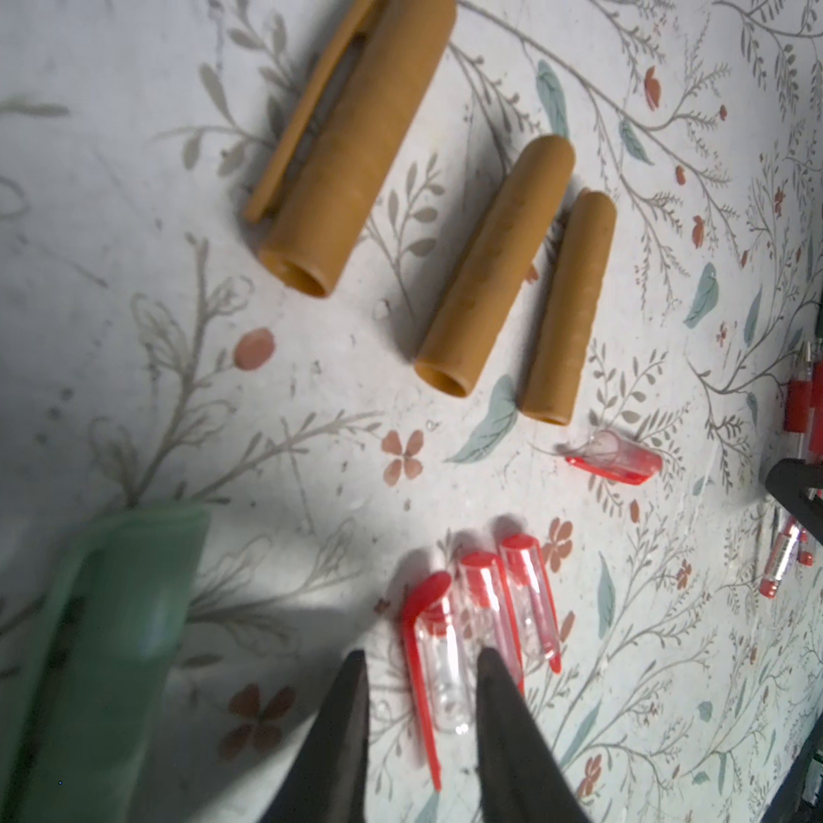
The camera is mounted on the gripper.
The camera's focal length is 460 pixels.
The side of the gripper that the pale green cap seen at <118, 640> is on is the left.
